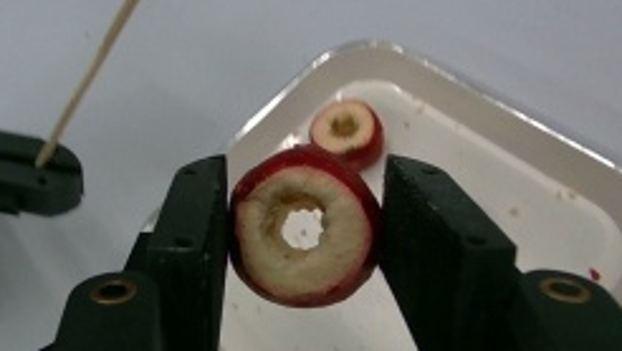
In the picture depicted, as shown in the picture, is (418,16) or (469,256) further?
(418,16)

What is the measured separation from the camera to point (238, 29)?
303 millimetres

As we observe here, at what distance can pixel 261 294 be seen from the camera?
8.8 cm

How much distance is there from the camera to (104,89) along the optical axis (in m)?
0.314

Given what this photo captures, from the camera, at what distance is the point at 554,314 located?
0.065m

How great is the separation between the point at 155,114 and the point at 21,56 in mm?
143

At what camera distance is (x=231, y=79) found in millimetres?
285

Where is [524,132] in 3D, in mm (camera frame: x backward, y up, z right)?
(-205, 16, 76)

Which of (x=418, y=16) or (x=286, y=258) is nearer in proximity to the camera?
(x=286, y=258)

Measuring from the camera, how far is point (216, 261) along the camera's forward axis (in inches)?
3.08

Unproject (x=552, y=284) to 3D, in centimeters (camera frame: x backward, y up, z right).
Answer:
(-7.1, -1.3, 3.0)

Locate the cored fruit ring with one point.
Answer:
(304, 228)

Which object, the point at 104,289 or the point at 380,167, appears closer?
the point at 104,289

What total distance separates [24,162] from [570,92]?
8.14 inches

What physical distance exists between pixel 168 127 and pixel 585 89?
191 mm

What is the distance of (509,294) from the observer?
0.235 ft

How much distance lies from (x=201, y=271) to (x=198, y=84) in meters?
0.234

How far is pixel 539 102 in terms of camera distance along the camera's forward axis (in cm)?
22.6
